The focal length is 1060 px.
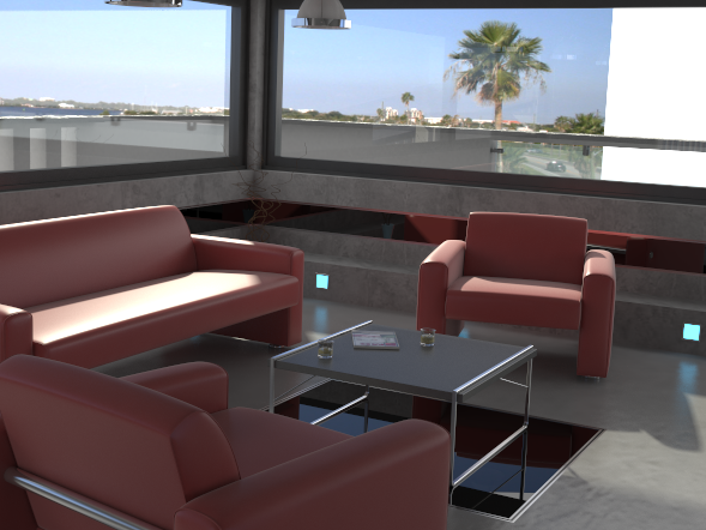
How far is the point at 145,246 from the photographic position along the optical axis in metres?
6.63

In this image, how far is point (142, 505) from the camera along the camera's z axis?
2.87m

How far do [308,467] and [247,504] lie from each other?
29 cm

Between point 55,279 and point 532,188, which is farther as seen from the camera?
point 532,188

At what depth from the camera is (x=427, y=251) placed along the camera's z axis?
8518 mm

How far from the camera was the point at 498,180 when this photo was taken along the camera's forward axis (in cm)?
830

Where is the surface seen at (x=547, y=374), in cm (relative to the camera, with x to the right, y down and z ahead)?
(119, 67, 658)

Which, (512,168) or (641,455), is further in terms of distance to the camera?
(512,168)

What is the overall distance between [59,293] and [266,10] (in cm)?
400

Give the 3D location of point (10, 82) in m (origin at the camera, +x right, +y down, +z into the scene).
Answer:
(-2.22, -1.18, 6.81)

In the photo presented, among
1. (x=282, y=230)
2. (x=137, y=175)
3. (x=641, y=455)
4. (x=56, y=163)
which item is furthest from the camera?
(x=282, y=230)

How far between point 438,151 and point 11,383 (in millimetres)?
5897

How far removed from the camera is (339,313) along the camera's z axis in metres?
8.09

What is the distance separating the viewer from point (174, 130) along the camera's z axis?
27.5ft

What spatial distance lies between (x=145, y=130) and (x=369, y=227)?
1.98 meters

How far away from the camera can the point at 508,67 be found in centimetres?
820

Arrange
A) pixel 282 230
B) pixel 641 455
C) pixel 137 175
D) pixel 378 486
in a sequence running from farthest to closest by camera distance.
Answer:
pixel 282 230, pixel 137 175, pixel 641 455, pixel 378 486

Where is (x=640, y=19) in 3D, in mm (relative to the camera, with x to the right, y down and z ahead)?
(2075, -1770, 7687)

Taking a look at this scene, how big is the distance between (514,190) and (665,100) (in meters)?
1.29

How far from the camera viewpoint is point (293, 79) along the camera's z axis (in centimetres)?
911

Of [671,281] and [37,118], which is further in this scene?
[671,281]

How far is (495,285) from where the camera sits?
260 inches

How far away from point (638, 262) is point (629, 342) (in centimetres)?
64
